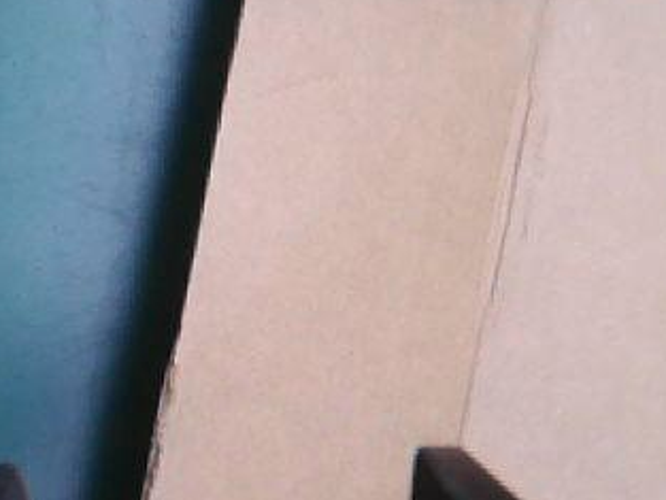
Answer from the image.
Locate the box and estimate the distance from the camera (inches). Don't guess: give "none" if it isn't shown.

367,335, 12 in

So how far away from us is pixel 539,181 in this picture in inches?

13 in

